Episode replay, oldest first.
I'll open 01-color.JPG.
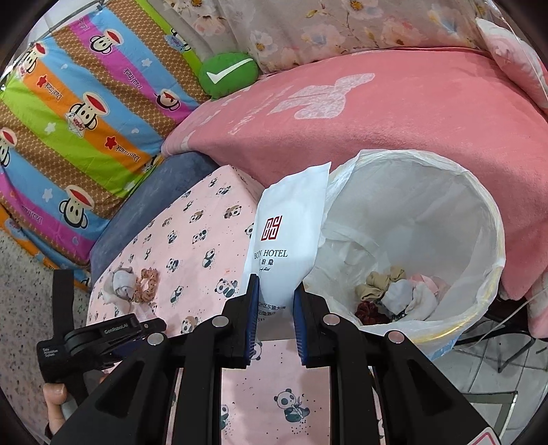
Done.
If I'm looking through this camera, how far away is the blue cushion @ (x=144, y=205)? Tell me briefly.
It's 69.3 cm away.
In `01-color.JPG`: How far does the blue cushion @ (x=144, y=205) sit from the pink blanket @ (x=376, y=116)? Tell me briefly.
approx 78.6 cm
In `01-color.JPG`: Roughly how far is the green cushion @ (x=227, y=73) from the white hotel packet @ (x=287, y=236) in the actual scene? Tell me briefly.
I get 122.1 cm.
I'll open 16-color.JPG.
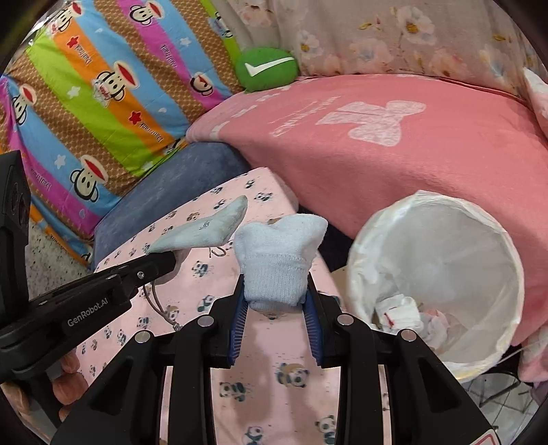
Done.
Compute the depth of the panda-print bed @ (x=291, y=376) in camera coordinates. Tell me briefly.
I'd say 18.2 cm.
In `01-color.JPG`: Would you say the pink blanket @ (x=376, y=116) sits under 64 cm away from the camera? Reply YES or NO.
YES
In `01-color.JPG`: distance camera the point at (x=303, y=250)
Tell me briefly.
That's 9.7 cm.
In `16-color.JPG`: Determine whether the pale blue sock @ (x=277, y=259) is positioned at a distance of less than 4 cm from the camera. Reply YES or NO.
NO
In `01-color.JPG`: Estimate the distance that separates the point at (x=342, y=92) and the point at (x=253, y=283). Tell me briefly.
Close to 45.9 cm.
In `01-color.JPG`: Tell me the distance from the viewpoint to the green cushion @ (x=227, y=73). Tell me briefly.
Estimated at 91.9 cm.
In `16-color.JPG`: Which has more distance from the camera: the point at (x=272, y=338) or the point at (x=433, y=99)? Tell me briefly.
the point at (x=433, y=99)
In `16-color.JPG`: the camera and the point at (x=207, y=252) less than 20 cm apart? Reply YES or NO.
NO
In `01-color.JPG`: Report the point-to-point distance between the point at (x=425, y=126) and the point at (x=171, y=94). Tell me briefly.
approx 116.7 cm
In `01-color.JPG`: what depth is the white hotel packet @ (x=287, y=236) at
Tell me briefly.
I'd say 10.5 cm.
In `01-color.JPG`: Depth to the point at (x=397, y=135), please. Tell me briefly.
Maybe 23.8 cm.
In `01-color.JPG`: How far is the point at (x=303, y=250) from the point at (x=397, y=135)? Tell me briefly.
That's roughly 25.4 cm.
